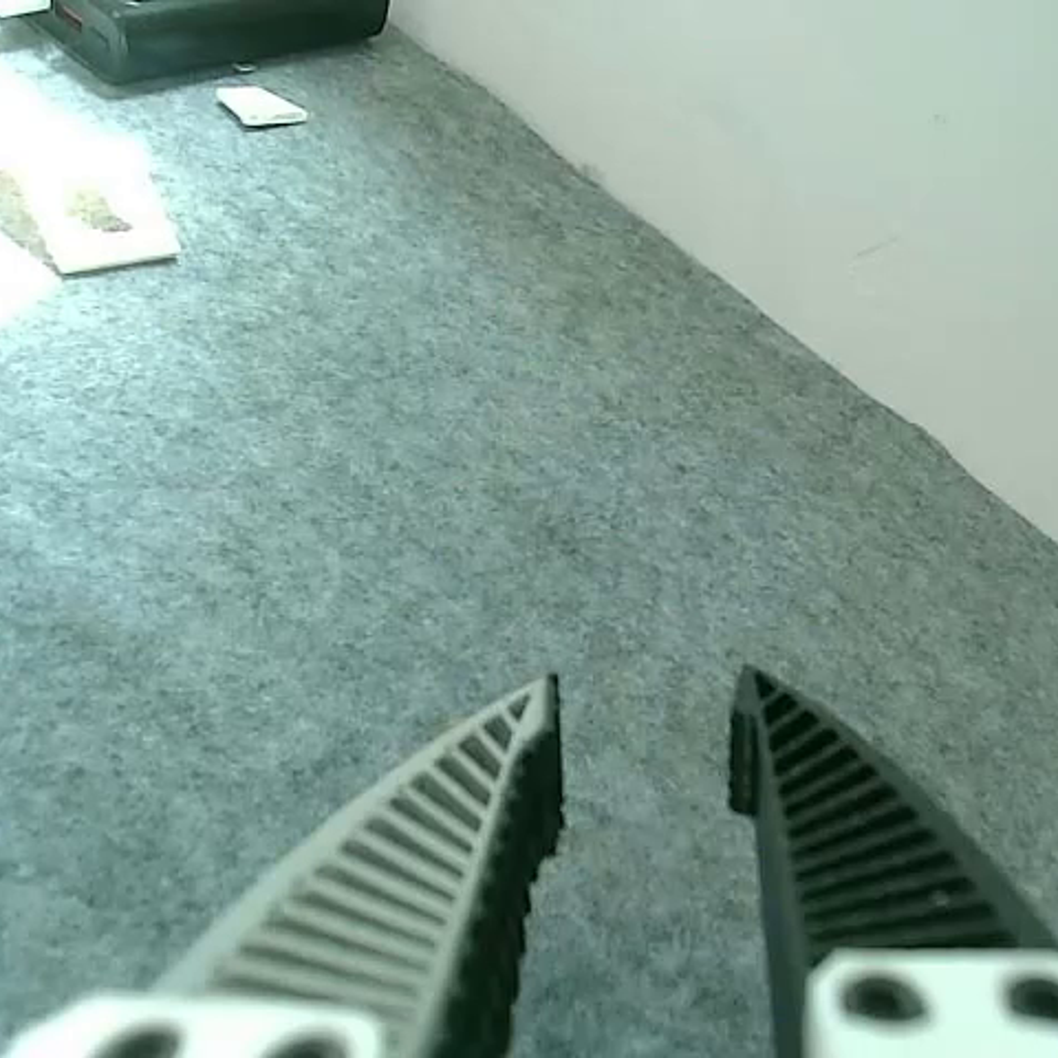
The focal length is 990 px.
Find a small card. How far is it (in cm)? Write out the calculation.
Position in the image: (263, 106)
Endpoints: (223, 108), (298, 108)
Apparent span = 298 - 223 = 75 px
Real span ~ 2.9 cm
Depth = focal length * real span / apparent span = 990 * 2.9 / 75 = 38.3 cm
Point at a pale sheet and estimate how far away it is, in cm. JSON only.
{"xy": [78, 214], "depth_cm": 30.8}
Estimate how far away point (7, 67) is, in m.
0.340
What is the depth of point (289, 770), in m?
0.221
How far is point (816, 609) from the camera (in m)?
0.331
